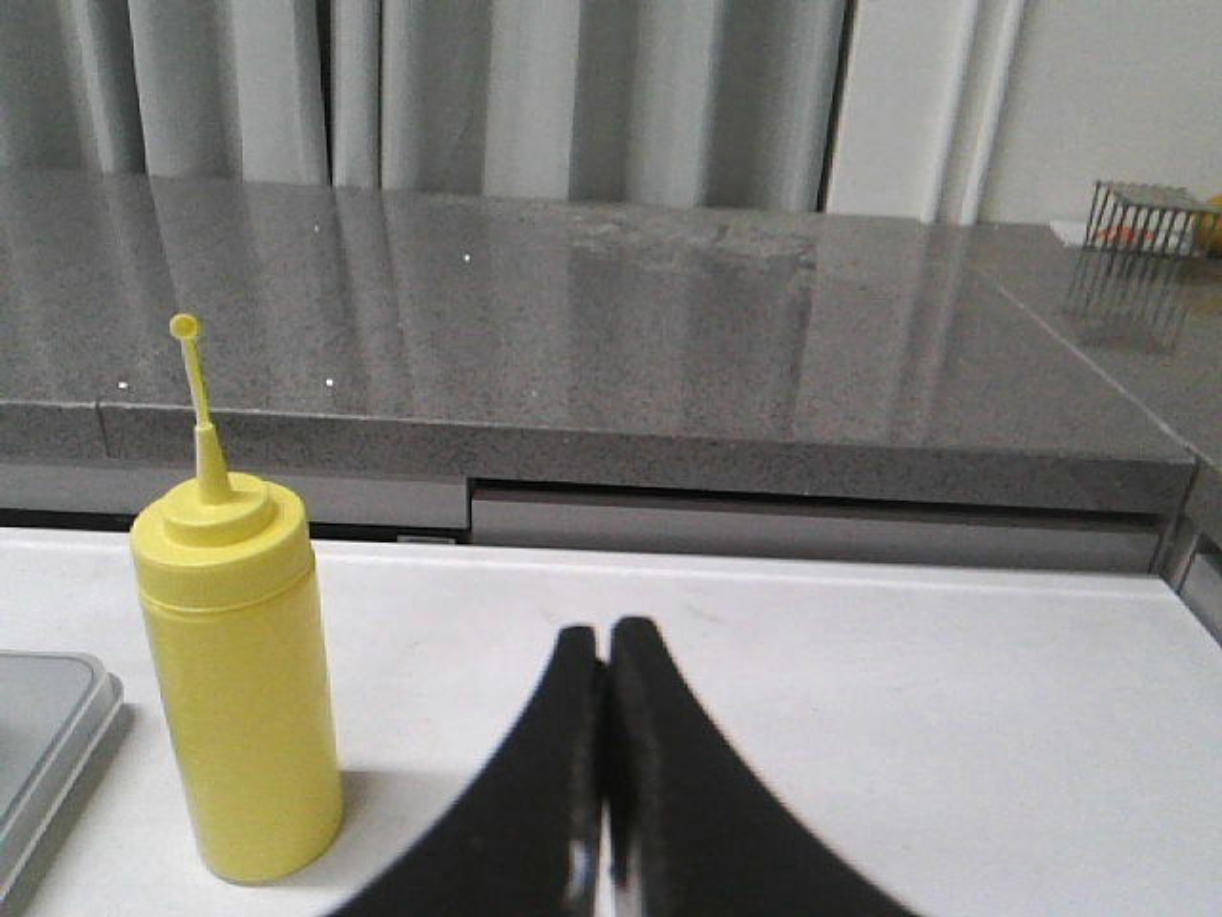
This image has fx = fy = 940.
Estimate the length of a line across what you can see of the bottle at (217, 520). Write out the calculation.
True size: about 23.4 cm
Opposite edges: (184, 313), (275, 877)
Apparent size = sqrt((275 - 184)^2 + (877 - 313)^2) = 571 px
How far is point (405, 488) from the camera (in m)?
0.617
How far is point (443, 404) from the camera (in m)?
0.599
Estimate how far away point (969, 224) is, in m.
1.118
